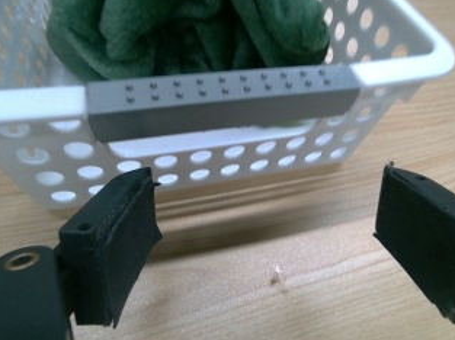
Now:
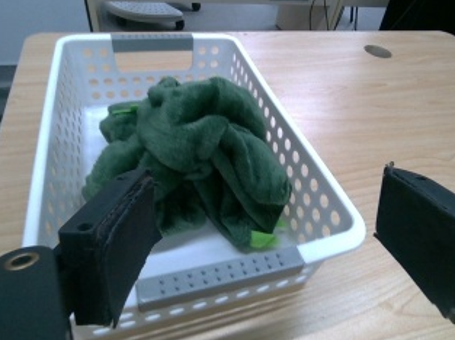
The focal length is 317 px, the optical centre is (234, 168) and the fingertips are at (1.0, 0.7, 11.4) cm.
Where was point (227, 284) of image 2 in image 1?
[240, 100]
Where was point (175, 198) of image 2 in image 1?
[170, 46]
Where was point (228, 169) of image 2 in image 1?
out of view
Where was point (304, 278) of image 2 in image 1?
[343, 152]
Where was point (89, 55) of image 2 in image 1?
out of view
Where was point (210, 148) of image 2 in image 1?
out of view
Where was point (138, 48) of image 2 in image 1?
out of view
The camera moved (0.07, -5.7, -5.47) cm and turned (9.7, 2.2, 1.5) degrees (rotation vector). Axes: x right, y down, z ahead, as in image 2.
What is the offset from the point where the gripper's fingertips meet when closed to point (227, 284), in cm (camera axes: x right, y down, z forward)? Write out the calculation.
Match in image 1: (240, 100)
Lens distortion: small
With the camera's turn undone = (240, 100) rotated by (-9.7, -2.2, -1.5) degrees = (227, 155)
Shift in y = 155 - 284 = -129 px
Pixels from centre = 155 - 168 = -13 px
Depth = (focal length * move down - pixels from centre * move ahead) / shift = (317 * (-5.7) - (-13) * (-5.47)) / (-129) = (-1806.9 - 71.11) / (-129) = -1878.01 / (-129) = 14.6 cm
Right of the camera = (x - centre x) * depth / focal length = (227 - 234) * 14.6 / 317 = -0.3 cm
Down from the camera = (y - centre y) * depth / focal length = (284 - 168) * 14.6 / 317 = 5.3 cm
Offset = (right, down, depth) - fingertips = (-0.3, 5.3, 14.6) - (1.0, 0.7, 11.4) = (-1.3, 4.6, 3.2) cm
Would closing now pinch that exact spot? no
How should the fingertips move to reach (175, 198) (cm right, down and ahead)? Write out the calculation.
Match in image 1: (170, 46)
Lens distortion: small
With the camera's turn undone = (170, 46) rotated by (-9.7, -2.2, -1.5) degrees = (158, 105)
Shift in y = 105 - 198 = -93 px
Pixels from centre = 105 - 168 = -63 px
Depth = (focal length * move down - pixels from centre * move ahead) / shift = (317 * (-5.7) - (-63) * (-5.47)) / (-93) = (-1806.9 - 344.61) / (-93) = -2151.51 / (-93) = 23.1 cm
Right of the camera = (x - centre x) * depth / focal length = (175 - 234) * 23.1 / 317 = -4.3 cm
Down from the camera = (y - centre y) * depth / focal length = (198 - 168) * 23.1 / 317 = 2.2 cm
Offset = (right, down, depth) - fingertips = (-4.3, 2.2, 23.1) - (1.0, 0.7, 11.4) = (-5.3, 1.5, 11.7) cm
Would closing now pinch that exact spot? no
